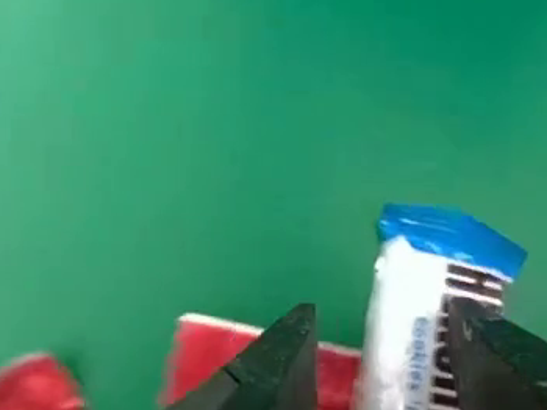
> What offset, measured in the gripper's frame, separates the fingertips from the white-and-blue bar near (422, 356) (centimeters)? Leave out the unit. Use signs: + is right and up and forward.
(+1, -1, +0)
